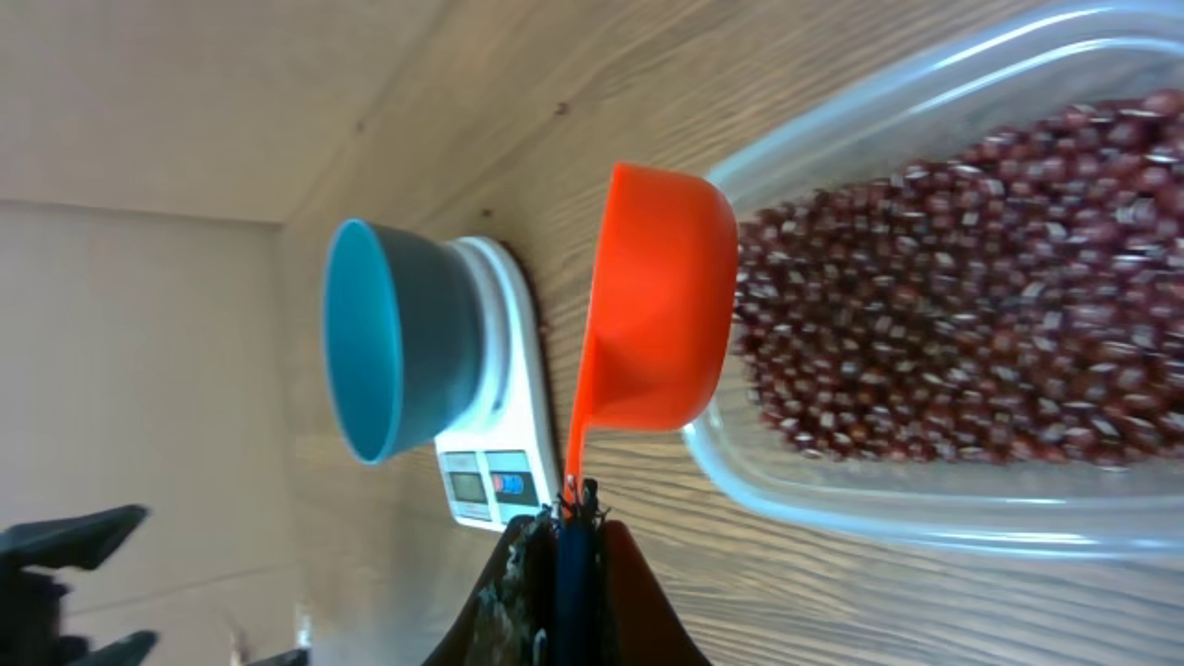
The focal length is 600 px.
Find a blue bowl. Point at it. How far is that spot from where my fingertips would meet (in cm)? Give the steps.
Where the fingertips would meet: pixel (585, 550), depth ≈ 9.5 cm
Blue bowl: pixel (400, 298), depth ≈ 34.8 cm
Ahead = object depth - fingertip depth = 34.8 - 9.5 = 25.3 cm
Right of the fingertips ≈ -10.8 cm
Down from the fingertips ≈ -5.3 cm
Straight-line distance = √(ahead² + right² + down²) = √(25.3² + (-10.8)² + (-5.3)²) = 28.0 cm
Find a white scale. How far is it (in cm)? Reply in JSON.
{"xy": [494, 446], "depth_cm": 42.7}
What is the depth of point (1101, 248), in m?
0.148
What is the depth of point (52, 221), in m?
0.872
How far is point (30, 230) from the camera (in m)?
0.855
